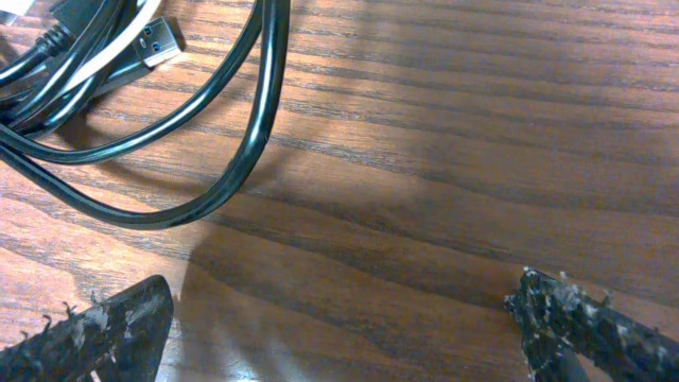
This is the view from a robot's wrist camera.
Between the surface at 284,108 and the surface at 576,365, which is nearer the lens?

the surface at 576,365

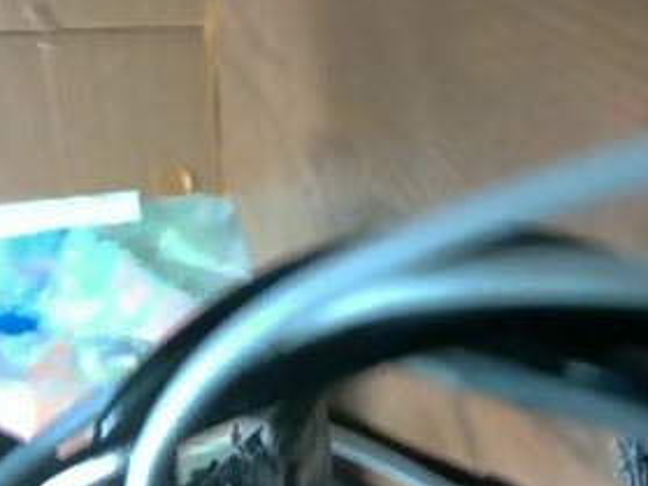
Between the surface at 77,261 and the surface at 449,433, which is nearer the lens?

the surface at 449,433

